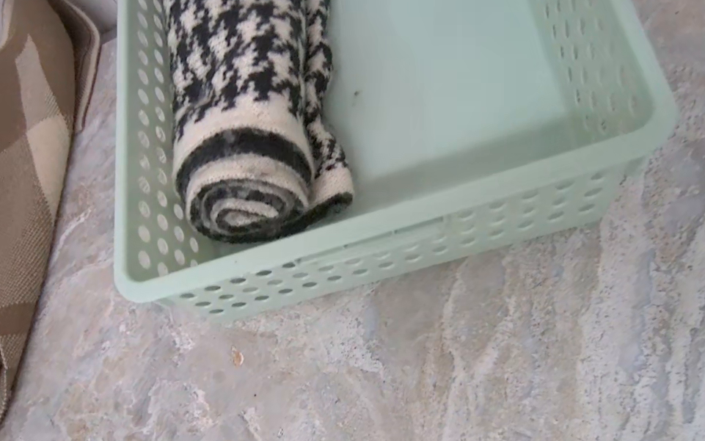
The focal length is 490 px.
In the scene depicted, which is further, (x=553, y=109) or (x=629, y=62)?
(x=553, y=109)

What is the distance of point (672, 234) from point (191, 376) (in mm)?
292

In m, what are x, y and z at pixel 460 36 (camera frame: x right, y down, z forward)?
(0.072, -0.111, 0.353)

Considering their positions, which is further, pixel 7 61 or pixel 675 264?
pixel 7 61

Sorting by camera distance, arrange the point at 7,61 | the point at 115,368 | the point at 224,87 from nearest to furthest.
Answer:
1. the point at 224,87
2. the point at 115,368
3. the point at 7,61

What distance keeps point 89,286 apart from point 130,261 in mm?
144

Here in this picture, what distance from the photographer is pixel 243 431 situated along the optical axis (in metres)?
0.283

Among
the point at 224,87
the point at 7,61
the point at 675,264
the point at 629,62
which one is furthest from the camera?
the point at 7,61

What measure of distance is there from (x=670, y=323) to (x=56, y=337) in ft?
1.307

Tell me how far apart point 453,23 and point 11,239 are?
1.185 ft

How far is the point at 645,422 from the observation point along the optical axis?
9.04 inches

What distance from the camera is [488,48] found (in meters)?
0.341

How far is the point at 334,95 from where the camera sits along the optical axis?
360 millimetres

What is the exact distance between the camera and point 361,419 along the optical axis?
0.267 metres

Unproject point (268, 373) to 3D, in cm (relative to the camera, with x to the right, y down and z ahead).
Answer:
(-5.2, 8.9, 29.5)

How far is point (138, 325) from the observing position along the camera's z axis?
0.340 metres

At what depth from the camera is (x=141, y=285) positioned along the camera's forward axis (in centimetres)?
24.3

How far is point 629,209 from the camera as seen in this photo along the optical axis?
10.90 inches

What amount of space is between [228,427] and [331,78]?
0.230 meters

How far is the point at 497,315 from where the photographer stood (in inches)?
10.68

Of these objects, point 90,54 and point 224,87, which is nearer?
point 224,87

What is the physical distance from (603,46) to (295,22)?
0.576ft

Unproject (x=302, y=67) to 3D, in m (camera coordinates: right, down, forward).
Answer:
(-0.031, -0.083, 0.316)
